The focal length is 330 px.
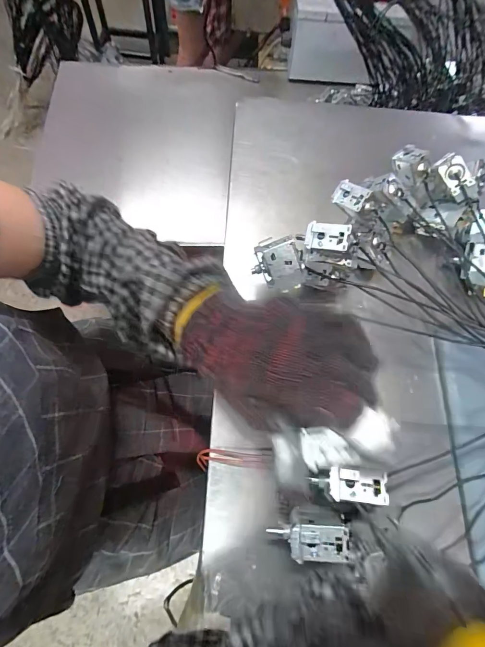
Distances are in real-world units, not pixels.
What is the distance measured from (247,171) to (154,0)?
1.917 m

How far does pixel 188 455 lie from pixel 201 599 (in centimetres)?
26.5

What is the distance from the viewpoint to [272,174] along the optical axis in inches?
16.93

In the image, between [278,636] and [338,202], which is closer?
[278,636]

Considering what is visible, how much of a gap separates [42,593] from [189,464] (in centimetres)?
28.6

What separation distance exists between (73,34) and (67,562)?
1.952 meters

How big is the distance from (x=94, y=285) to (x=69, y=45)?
5.786 ft

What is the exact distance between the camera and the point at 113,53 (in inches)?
61.78

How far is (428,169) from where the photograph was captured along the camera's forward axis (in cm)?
35.2

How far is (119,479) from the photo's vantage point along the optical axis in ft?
1.282

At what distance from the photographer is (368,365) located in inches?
8.51

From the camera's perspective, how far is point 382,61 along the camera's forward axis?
59.4cm

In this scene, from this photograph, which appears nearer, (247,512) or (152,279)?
(152,279)

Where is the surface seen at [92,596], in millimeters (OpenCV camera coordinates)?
(-470, 856, 1048)

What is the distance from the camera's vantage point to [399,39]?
57.9 cm

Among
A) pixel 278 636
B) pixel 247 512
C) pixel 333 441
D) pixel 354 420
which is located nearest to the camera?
pixel 278 636

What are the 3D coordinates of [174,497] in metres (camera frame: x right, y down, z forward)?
(-0.103, 0.261, 0.500)

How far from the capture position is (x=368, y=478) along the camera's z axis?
0.227 m

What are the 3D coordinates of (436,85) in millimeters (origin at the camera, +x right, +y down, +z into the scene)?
(444, -543, 763)

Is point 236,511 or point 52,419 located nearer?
point 52,419

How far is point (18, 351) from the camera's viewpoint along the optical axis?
238 mm

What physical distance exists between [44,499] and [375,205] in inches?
14.29

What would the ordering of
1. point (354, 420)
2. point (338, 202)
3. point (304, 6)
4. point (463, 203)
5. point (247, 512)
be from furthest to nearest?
point (304, 6) > point (463, 203) > point (338, 202) > point (247, 512) > point (354, 420)
